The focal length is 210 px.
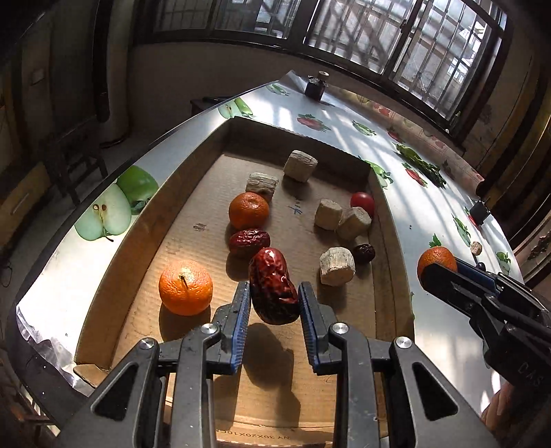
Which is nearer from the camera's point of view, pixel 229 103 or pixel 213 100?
pixel 229 103

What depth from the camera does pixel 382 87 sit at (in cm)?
94.5

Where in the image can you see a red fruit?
[362, 203]

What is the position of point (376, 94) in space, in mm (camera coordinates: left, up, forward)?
(-613, 823, 965)

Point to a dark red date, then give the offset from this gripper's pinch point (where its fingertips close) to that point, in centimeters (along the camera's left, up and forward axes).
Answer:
(273,286), offset (0.0, 0.7, -2.6)

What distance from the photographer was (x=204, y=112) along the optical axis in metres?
0.27

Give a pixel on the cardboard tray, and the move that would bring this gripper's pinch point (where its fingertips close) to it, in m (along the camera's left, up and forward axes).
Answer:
[145,241], offset (0.091, 0.028, -0.001)

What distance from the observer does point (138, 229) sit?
119 mm

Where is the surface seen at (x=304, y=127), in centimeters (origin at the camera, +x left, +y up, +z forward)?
(-5.7, 20.2, 37.0)

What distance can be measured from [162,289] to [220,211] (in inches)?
3.77

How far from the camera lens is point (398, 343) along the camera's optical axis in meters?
0.06

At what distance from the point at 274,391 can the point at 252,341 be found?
0.123 feet

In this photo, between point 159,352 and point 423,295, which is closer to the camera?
point 159,352

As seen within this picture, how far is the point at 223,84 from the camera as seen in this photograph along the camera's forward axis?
1.13m

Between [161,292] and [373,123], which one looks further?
[373,123]

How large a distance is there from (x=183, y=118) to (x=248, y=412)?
5.787ft

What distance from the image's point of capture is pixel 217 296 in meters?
0.14

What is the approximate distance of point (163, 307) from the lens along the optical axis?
122mm

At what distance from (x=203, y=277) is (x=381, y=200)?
202 mm

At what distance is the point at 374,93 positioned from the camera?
966 millimetres
